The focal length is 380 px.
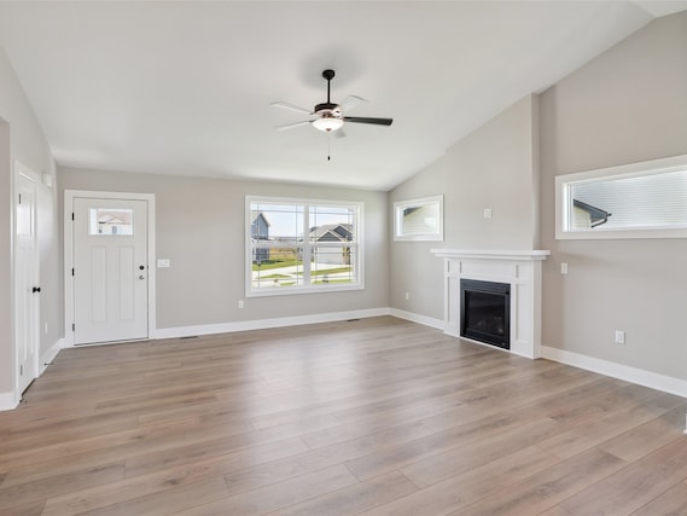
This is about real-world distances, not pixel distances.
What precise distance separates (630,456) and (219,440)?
2.71m

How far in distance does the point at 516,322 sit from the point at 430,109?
9.16 feet

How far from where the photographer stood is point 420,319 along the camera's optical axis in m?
6.57

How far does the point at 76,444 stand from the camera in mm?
2565

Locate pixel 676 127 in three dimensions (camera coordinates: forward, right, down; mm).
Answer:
(3447, 2986, -1170)

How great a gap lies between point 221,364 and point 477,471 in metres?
2.98

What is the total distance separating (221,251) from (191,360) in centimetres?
194

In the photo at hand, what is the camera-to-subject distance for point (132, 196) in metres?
5.29

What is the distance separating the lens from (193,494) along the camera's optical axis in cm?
204

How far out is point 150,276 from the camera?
17.7 feet

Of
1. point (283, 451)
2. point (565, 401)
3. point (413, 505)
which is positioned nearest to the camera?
point (413, 505)

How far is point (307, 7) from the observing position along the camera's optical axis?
9.37 feet

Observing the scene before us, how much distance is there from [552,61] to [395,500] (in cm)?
426

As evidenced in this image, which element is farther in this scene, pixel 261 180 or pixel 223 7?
pixel 261 180

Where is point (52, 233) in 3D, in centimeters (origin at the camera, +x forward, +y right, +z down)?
(463, -359, -30)

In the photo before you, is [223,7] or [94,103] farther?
[94,103]

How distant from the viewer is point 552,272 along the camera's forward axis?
449 cm

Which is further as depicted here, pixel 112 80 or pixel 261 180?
pixel 261 180

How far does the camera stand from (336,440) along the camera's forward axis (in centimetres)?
262

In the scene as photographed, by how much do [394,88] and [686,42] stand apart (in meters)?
2.55

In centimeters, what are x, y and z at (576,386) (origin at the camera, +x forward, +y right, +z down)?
(365, 222, 122)

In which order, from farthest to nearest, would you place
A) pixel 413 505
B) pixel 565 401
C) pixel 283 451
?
pixel 565 401 > pixel 283 451 > pixel 413 505

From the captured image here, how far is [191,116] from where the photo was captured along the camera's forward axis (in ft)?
13.6
